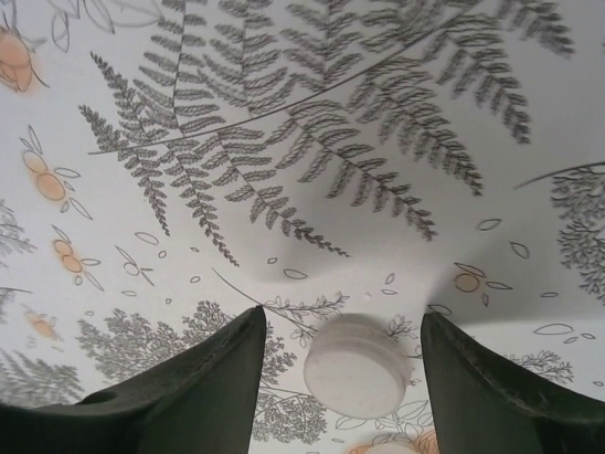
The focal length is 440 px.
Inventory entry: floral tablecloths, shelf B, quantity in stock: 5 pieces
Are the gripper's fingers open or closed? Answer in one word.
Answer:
Open
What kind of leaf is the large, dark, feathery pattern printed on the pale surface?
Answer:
A fern leaf
How far is the white bottle cap near x=357, y=365 from the end of the gripper fingers? I need it in centimeters.
Answer:
It measures 2.4 cm.
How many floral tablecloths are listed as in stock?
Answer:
The entry lists 5 pieces in stock.
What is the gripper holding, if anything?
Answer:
The gripper isn't holding anything yet.
